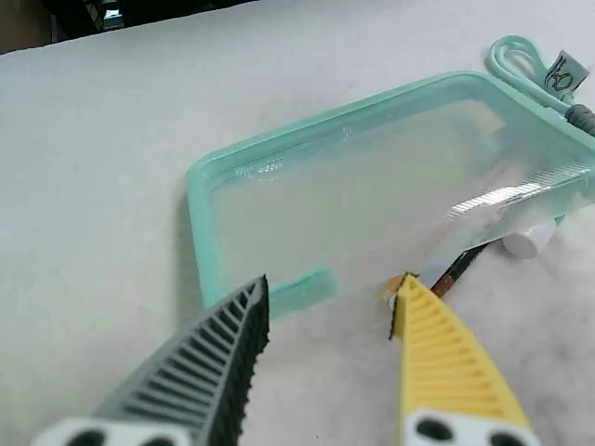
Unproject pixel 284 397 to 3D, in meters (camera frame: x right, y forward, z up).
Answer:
(-0.006, 0.200, -0.082)

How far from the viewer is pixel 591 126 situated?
25.5 centimetres

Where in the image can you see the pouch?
(372, 177)

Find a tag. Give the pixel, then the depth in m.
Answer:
(564, 75), 0.287 m

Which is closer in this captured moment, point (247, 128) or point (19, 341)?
point (19, 341)

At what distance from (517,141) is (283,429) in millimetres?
209

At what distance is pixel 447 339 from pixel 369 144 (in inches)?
7.89

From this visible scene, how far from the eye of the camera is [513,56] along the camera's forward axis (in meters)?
0.341

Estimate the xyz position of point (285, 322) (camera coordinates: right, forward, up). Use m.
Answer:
(-0.006, 0.221, -0.052)

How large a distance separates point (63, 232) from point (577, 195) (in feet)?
0.973

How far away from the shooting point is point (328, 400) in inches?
7.76

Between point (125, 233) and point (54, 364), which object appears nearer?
point (54, 364)

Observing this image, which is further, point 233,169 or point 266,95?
point 266,95

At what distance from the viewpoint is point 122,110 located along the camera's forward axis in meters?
0.339

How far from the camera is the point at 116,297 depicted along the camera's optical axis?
0.784ft

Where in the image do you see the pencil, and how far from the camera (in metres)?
(456, 268), 0.227 metres

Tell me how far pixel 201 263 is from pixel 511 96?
0.692ft

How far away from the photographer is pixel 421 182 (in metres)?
0.262

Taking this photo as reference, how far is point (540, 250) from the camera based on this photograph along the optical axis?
226 millimetres

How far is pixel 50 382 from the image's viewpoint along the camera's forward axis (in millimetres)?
213
